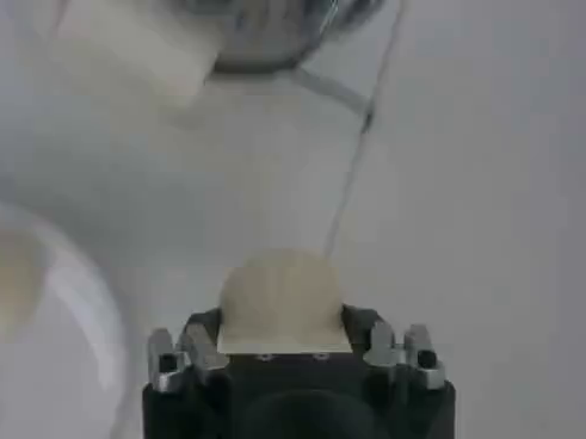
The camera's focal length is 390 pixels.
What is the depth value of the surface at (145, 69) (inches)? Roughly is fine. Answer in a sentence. Looking through the camera, the surface at (145, 69) is about 9 inches away.
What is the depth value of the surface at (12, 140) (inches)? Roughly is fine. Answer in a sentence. Looking through the camera, the surface at (12, 140) is about 13 inches away.
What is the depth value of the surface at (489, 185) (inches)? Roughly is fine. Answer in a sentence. Looking through the camera, the surface at (489, 185) is about 29 inches away.
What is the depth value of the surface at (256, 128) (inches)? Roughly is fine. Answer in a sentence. Looking through the camera, the surface at (256, 128) is about 19 inches away.
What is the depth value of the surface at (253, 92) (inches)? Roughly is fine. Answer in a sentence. Looking through the camera, the surface at (253, 92) is about 19 inches away.
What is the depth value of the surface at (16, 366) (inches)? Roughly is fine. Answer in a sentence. Looking through the camera, the surface at (16, 366) is about 13 inches away.
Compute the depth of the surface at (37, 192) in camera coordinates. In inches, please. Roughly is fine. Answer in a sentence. The estimated depth of the surface at (37, 192) from the camera is 13 inches.
